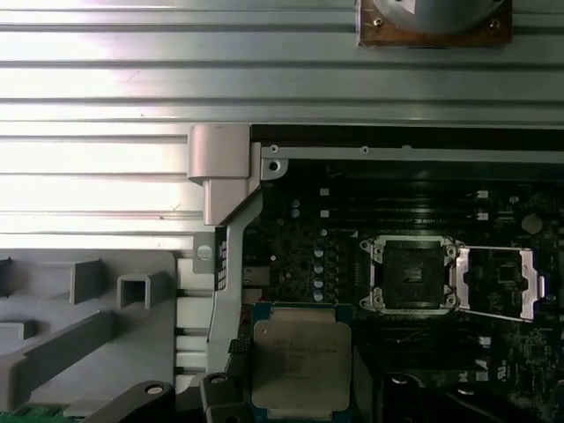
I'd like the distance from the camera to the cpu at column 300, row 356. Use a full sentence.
The camera sees the cpu at column 300, row 356 at a depth of 150 mm.
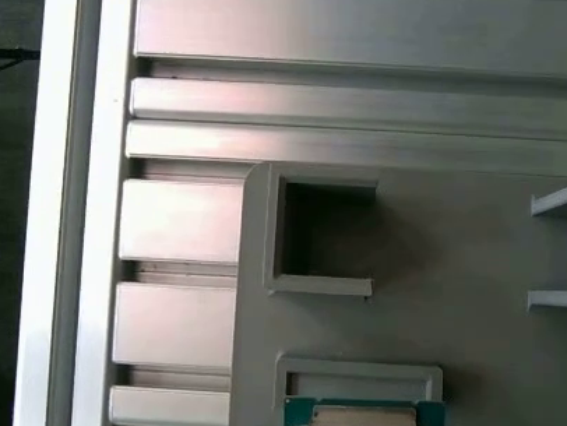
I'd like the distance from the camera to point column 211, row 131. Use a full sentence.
The camera sees point column 211, row 131 at a depth of 222 mm.
